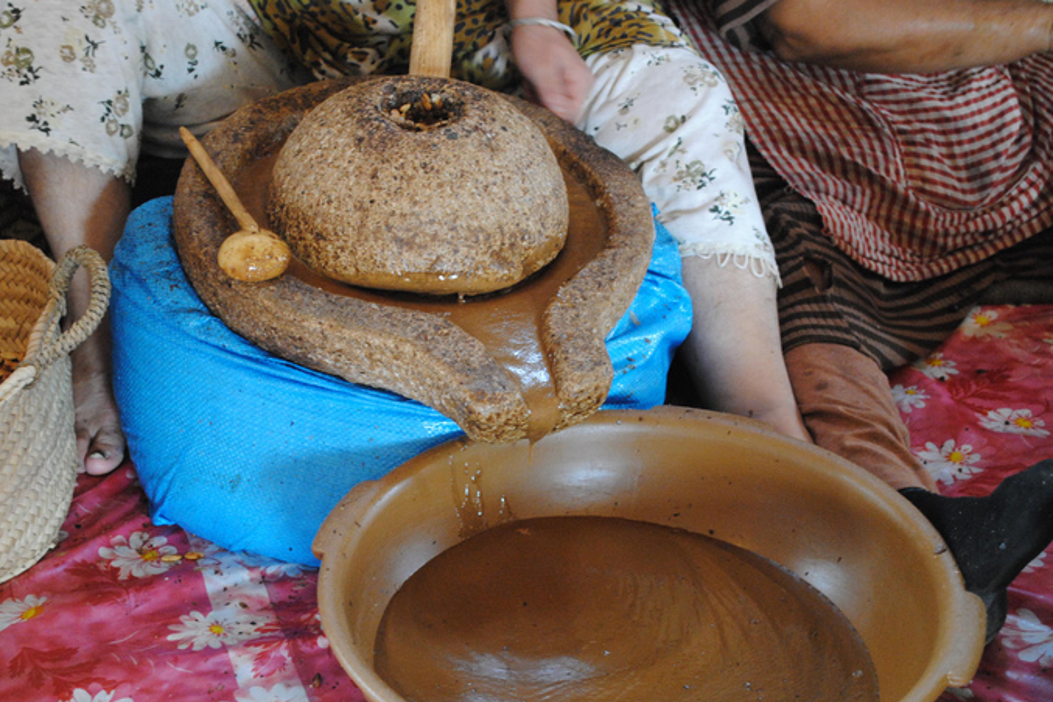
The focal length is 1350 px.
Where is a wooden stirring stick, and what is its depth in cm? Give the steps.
Position in the image: (251, 235)
Endpoints: (185, 128), (269, 279)
Size in pixels = sqrt((269 - 185)^2 + (279 - 128)^2) = 173 px
Actual size: about 13.8 cm
Depth = focal length * actual size / size in pixels = 1350 * 13.8 / 173 = 107.7 cm
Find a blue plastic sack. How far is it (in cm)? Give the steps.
Position in the image: (283, 413)
Endpoints: (120, 413), (666, 375)
Size in pixels = sqrt((666 - 120)^2 + (413 - 375)^2) = 547 px
Actual size: about 46.6 cm
Depth = focal length * actual size / size in pixels = 1350 * 46.6 / 547 = 115.0 cm
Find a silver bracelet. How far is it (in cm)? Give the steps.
Position in the image: (545, 24)
Endpoints: (507, 24), (577, 38)
Size in pixels = sqrt((577 - 507)^2 + (38 - 24)^2) = 71 px
Actual size: about 7.0 cm
Depth = focal length * actual size / size in pixels = 1350 * 7.0 / 71 = 133.1 cm
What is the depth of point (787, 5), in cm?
134.9
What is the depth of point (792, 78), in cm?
154.8
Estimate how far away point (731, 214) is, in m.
1.281
